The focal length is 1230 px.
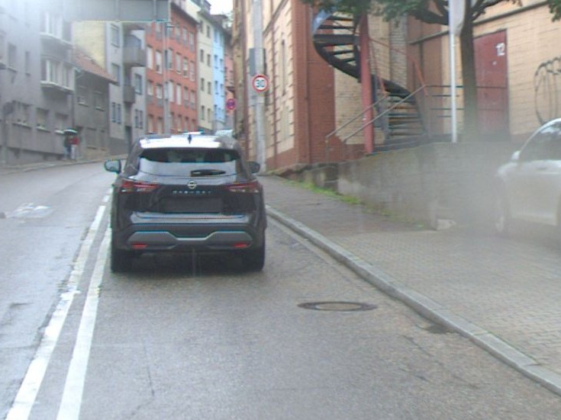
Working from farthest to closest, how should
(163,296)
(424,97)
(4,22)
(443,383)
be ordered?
1. (4,22)
2. (424,97)
3. (163,296)
4. (443,383)

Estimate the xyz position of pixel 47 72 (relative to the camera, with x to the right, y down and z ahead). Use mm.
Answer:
(-13986, -8019, 77658)

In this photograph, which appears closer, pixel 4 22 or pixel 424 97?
pixel 424 97

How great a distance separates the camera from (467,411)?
25.7ft

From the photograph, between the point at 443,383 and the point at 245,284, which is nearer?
the point at 443,383

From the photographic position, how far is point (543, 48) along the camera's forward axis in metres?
29.1

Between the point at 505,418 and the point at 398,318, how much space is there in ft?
14.9

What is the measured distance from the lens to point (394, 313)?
12.5 m

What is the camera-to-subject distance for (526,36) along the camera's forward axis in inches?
1173

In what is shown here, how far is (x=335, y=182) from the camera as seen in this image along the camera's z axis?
105 ft

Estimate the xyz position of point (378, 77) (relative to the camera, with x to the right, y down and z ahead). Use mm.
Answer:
(2925, -3774, 36758)

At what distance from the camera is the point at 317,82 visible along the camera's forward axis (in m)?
36.5

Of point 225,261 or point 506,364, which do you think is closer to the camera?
point 506,364

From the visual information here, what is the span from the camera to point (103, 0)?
43874 millimetres

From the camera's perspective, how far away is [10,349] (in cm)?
1049

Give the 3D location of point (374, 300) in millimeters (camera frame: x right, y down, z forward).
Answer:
(1036, 958, 13660)

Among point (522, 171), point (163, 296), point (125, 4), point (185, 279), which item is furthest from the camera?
point (125, 4)

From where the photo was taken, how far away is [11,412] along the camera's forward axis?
797 cm

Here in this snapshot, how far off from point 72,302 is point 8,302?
0.67 m

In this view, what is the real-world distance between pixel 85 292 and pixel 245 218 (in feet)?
6.24

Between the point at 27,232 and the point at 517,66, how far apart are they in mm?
13421

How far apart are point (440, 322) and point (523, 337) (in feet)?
3.87

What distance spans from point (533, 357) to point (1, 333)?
4.79 meters
